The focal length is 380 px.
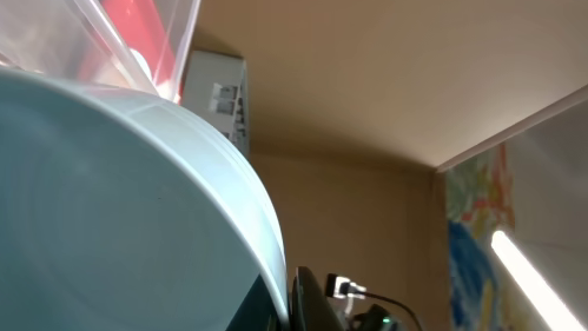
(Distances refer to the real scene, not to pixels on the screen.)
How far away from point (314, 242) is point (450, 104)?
59.3cm

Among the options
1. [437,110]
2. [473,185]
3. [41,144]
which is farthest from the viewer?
[473,185]

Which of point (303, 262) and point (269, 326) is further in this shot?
point (303, 262)

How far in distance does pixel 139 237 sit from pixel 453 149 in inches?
41.08

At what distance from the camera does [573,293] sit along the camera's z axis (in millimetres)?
2240

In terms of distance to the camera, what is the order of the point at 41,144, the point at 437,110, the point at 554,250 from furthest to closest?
the point at 554,250 → the point at 437,110 → the point at 41,144

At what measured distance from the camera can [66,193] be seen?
0.370ft

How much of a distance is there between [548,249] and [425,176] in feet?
5.268

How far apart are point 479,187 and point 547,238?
0.485m

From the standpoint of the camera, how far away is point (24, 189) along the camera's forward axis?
4.29 inches

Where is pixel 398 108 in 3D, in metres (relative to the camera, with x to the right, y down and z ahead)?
(0.238, -0.129, 0.868)

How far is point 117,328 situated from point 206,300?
1.34 inches

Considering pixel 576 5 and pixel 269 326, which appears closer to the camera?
pixel 269 326

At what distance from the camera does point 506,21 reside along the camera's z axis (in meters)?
0.577

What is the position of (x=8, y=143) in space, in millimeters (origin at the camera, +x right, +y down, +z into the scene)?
(-75, -6, 98)

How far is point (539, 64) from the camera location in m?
0.670

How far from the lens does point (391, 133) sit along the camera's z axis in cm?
98.9

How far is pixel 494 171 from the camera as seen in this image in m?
2.585

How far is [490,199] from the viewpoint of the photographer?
2554 mm

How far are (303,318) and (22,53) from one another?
0.276 metres

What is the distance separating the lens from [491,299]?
2.422 metres

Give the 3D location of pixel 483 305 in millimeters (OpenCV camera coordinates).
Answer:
(1188, 877, 2427)

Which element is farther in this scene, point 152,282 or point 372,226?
point 372,226
